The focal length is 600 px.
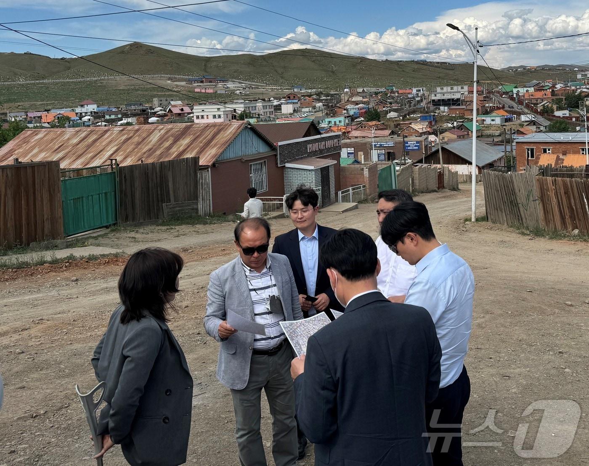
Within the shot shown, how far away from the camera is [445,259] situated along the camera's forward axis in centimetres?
305

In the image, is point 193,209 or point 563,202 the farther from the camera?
point 193,209

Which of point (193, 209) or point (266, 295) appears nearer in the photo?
point (266, 295)

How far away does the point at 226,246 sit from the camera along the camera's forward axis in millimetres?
15602

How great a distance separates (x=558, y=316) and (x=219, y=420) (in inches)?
199

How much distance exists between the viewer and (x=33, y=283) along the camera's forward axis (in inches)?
431

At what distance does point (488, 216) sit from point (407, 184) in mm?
18305

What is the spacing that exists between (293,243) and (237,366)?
1.12 m

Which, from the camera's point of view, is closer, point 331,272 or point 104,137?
point 331,272

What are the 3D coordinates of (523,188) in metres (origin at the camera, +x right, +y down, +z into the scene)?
(6.94, -1.35, 18.11)

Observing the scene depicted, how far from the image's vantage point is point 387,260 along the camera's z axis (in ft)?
13.8

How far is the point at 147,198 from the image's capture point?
19359mm

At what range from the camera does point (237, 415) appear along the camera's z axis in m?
3.91

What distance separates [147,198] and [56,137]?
10100 mm

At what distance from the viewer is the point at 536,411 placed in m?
5.00

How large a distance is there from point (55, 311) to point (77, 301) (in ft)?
2.02

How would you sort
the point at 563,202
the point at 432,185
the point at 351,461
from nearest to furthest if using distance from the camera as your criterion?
the point at 351,461, the point at 563,202, the point at 432,185

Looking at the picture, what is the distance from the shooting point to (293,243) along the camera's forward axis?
179 inches

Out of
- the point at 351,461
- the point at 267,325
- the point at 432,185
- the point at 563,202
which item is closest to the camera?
the point at 351,461

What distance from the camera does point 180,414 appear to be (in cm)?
306

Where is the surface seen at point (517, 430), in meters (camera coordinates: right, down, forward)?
(1.76, 1.56, 4.71)

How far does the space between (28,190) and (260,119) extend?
6300 centimetres

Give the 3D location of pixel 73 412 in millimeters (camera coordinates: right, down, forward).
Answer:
(-1980, 1612, 5352)
